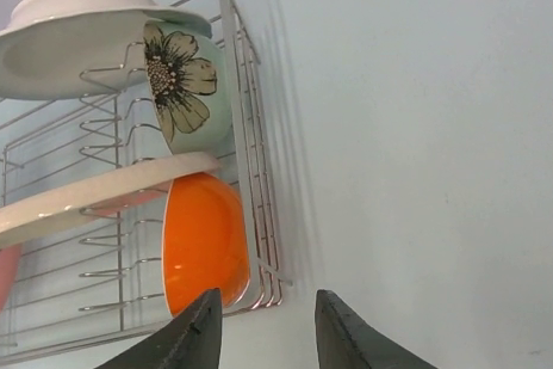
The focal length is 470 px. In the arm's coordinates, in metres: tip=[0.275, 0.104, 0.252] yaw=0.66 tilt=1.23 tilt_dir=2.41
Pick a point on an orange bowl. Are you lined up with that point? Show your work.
Orange bowl: at (203, 228)
Going straight down, the gripper lands at: (415, 352)
Error right in the image ≈ -0.103 m
Error up in the image ≈ 0.075 m
Image right, in the arm's axes = (cos(yaw), sin(yaw)) = (cos(0.66), sin(0.66)) = (0.790, 0.613)
Image up, in the arm's axes = (-sin(yaw), cos(yaw)) = (-0.613, 0.790)
Move = error right × image right + error up × image up = -0.103 × (0.790, 0.613) + 0.075 × (-0.613, 0.790) = (-0.127, -0.004) m
Target = tip + move = (0.275, 0.104) + (-0.127, -0.004) = (0.148, 0.100) m
Distance to move = √((-0.127)² + (-0.004)²) = 0.127 m
Lined up (within 0.02 m)? 0.127 ≥ 0.02, so no
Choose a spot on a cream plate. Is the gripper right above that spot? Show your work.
Cream plate: at (73, 204)
Going straight down, the gripper lands at: (415, 352)
Error right in the image ≈ -0.147 m
Error up in the image ≈ 0.076 m
Image right, in the arm's axes = (cos(yaw), sin(yaw)) = (cos(0.66), sin(0.66)) = (0.790, 0.613)
Image up, in the arm's axes = (-sin(yaw), cos(yaw)) = (-0.613, 0.790)
Move = error right × image right + error up × image up = -0.147 × (0.790, 0.613) + 0.076 × (-0.613, 0.790) = (-0.163, -0.030) m
Target = tip + move = (0.275, 0.104) + (-0.163, -0.030) = (0.112, 0.074) m
Distance to move = √((-0.163)² + (-0.030)²) = 0.166 m
Lined up (within 0.02 m)? 0.166 ≥ 0.02, so no
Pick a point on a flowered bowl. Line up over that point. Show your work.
Flowered bowl: at (185, 61)
Going straight down, the gripper lands at: (415, 352)
Error right in the image ≈ -0.118 m
Error up in the image ≈ 0.204 m
Image right, in the arm's axes = (cos(yaw), sin(yaw)) = (cos(0.66), sin(0.66)) = (0.790, 0.613)
Image up, in the arm's axes = (-sin(yaw), cos(yaw)) = (-0.613, 0.790)
Move = error right × image right + error up × image up = -0.118 × (0.790, 0.613) + 0.204 × (-0.613, 0.790) = (-0.218, 0.089) m
Target = tip + move = (0.275, 0.104) + (-0.218, 0.089) = (0.057, 0.193) m
Distance to move = √((-0.218)² + 0.089²) = 0.235 m
Lined up already (within 0.02 m)? 0.235 ≥ 0.02, so no
